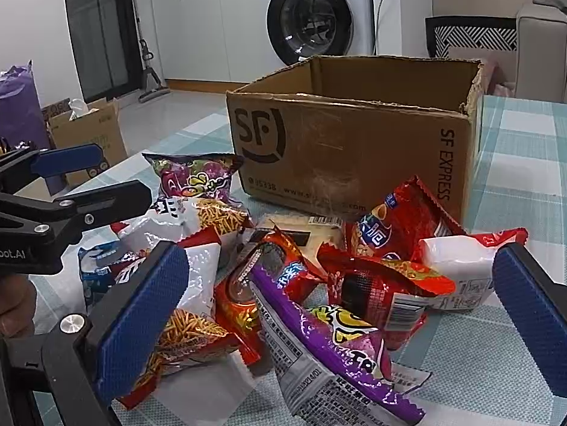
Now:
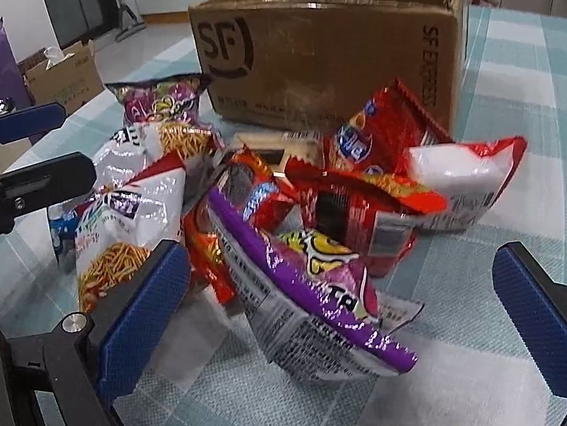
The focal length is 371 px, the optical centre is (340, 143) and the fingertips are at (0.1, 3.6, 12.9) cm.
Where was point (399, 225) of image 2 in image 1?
[413, 305]
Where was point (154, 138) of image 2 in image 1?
[192, 212]
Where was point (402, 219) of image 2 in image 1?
[416, 299]
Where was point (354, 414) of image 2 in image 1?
out of view
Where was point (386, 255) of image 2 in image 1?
[400, 330]
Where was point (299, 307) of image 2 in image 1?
[326, 368]
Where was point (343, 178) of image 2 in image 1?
[367, 263]
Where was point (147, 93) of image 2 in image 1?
[183, 168]
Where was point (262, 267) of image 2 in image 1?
[297, 333]
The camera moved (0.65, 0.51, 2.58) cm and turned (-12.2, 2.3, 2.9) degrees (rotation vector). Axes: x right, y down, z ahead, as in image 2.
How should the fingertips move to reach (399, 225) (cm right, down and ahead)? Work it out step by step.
Match in image 1: (413, 305)
Lens distortion: too large to triangulate
Depth ≈ 14.5 cm
Right of the camera = (x − centre x) × depth ÷ focal length = (399 − 340) × 14.5 ÷ 371 = 2.3 cm
Down from the camera = (y − centre y) × depth ÷ focal length = (225 − 143) × 14.5 ÷ 371 = 3.2 cm
Offset = (right, down, depth) − fingertips = (2.3, 3.2, 14.5) − (0.1, 3.6, 12.9) = (2.2, -0.4, 1.6) cm
Between the fingers? no
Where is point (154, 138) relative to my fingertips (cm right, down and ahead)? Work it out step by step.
Match in image 1: (192, 212)
Lens distortion: too large to triangulate
Depth ≈ 20.2 cm
Right of the camera ≈ -11.2 cm
Down from the camera ≈ -0.3 cm
Offset = (right, down, depth) − fingertips = (-11.2, -0.3, 20.2) − (0.1, 3.6, 12.9) = (-11.3, -3.9, 7.3) cm
Between the fingers? no
